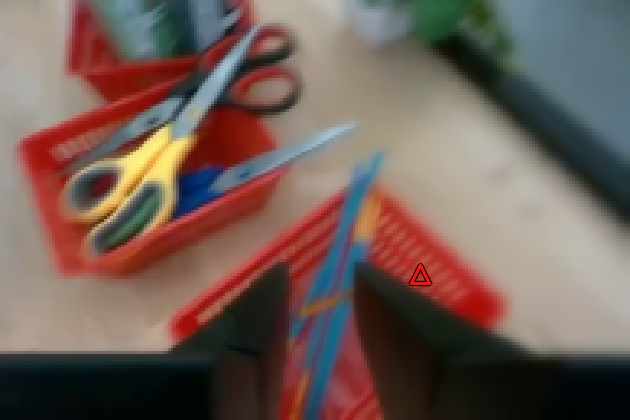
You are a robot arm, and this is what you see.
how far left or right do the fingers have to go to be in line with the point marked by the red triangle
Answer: 7.5 cm to the right, approximately.
